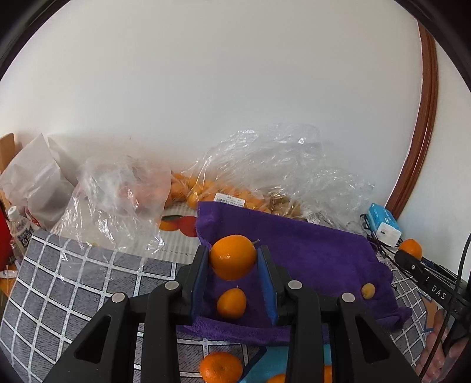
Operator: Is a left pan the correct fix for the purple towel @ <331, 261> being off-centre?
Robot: no
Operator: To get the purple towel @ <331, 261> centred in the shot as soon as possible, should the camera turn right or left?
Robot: right
